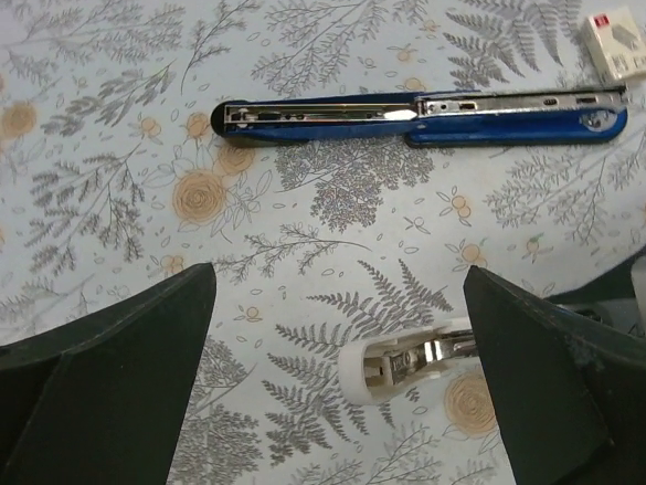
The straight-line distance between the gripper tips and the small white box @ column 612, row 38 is 11.3 inches.
